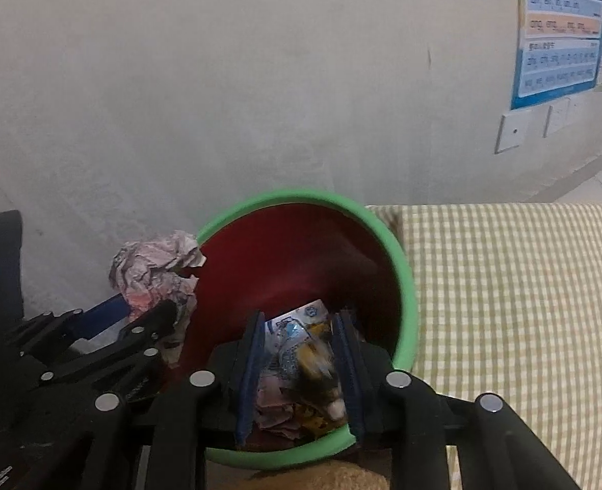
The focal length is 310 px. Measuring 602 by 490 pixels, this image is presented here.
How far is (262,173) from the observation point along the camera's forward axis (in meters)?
0.414

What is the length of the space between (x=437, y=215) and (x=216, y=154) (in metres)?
0.267

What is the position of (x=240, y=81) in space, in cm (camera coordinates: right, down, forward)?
(-6.7, -18.1, 31.1)

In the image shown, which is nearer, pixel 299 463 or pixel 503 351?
pixel 299 463

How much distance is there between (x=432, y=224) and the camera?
0.928ft

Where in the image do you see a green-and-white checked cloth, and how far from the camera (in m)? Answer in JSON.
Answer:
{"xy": [550, 308], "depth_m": 0.203}

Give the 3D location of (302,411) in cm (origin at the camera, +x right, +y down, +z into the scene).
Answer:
(0.2, 18.5, 31.5)

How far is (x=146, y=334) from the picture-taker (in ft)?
0.500

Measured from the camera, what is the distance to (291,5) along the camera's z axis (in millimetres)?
259

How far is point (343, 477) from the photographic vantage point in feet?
0.482

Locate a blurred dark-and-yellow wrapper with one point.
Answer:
(321, 369)

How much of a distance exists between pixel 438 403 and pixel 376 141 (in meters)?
0.420

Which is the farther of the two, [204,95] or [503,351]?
[204,95]

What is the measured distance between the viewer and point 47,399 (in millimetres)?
82

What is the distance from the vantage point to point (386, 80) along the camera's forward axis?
1.178 ft

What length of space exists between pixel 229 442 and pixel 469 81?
0.521 meters

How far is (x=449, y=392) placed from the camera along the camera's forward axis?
19.3cm

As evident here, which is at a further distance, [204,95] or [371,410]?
[204,95]

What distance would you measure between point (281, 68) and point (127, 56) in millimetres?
171
